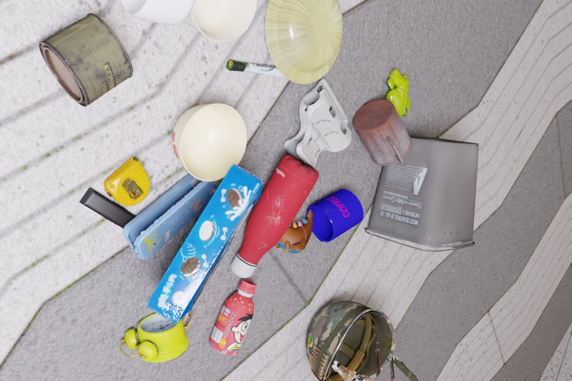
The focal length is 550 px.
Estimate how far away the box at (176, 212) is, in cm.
87.8
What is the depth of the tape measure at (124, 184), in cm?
82.1
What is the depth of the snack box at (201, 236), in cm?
86.4
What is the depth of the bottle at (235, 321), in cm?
103.6
